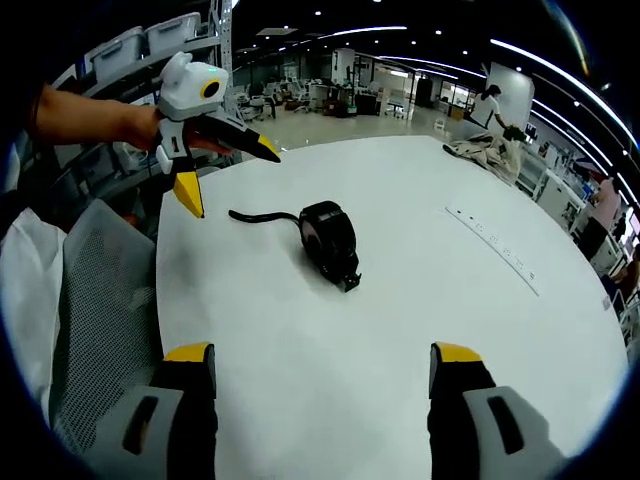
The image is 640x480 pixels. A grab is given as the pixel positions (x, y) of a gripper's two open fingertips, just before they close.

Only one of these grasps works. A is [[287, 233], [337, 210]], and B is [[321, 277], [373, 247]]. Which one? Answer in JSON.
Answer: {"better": "A", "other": "slips"}

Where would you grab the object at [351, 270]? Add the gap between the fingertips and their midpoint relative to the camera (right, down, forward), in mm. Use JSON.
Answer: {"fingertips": [[300, 248], [355, 223]], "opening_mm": 85, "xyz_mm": [8, -15, 263]}

